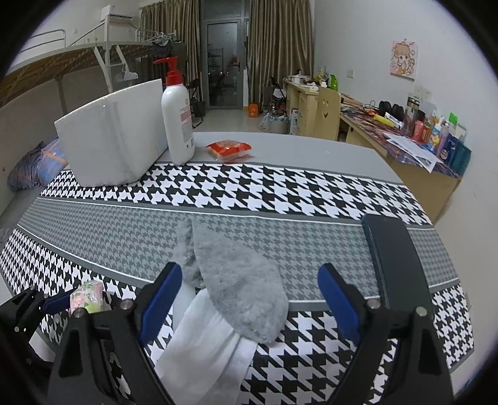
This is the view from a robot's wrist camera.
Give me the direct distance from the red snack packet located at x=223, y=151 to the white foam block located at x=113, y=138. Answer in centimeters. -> 19.3 cm
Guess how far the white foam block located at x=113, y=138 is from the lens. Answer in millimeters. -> 217 mm
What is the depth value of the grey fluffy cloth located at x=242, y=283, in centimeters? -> 15.9 cm
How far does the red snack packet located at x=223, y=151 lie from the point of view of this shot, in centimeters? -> 32.5 cm
